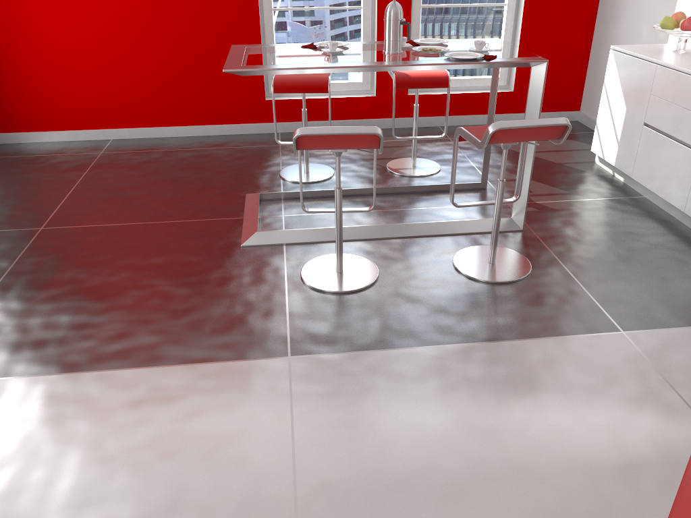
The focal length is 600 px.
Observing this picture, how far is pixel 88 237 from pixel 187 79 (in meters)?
2.18

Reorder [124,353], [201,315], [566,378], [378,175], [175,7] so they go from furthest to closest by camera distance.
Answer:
[175,7], [378,175], [201,315], [124,353], [566,378]

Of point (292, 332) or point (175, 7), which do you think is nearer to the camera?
point (292, 332)

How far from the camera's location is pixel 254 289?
3053 millimetres

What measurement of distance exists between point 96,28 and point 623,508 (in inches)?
198

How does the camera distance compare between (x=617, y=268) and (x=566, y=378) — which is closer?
(x=566, y=378)

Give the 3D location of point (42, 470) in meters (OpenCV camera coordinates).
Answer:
(-1.03, 0.72, 2.02)

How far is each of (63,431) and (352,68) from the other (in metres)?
2.13

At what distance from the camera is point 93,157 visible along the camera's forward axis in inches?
194

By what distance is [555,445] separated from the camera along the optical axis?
2.10 meters

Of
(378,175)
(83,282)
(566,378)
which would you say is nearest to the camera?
(566,378)

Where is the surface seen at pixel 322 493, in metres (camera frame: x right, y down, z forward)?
(-0.08, 0.76, 1.93)

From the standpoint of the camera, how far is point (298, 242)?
350cm

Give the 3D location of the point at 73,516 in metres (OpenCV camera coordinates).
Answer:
(-0.84, 0.80, 1.86)

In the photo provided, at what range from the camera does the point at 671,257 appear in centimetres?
331

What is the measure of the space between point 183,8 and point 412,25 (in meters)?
1.98

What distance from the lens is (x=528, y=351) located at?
8.47 feet

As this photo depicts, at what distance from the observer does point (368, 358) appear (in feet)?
8.35

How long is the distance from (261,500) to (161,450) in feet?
1.42

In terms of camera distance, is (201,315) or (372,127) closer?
(372,127)

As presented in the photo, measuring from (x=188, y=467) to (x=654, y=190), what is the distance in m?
3.36

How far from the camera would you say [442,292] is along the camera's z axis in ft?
9.89

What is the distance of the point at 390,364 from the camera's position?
2.51 metres
